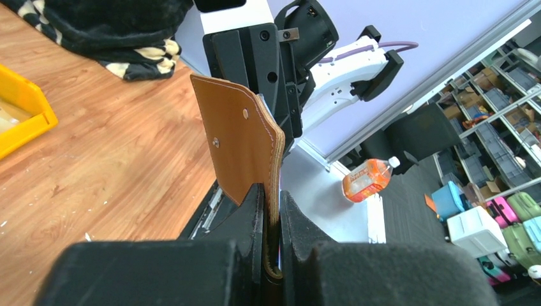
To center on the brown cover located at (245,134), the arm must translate left.
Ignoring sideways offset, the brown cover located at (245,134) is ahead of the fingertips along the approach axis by two centimetres.
